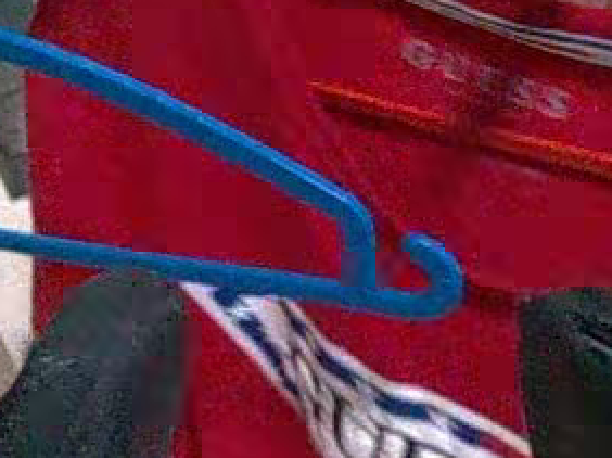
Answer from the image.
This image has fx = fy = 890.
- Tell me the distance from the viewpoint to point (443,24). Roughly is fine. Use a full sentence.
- Along the camera's viewing axis, point (443,24) is 29 cm out.
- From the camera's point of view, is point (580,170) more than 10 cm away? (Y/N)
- Y
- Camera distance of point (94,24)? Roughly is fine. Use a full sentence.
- The camera is separated from point (94,24) by 33 cm.
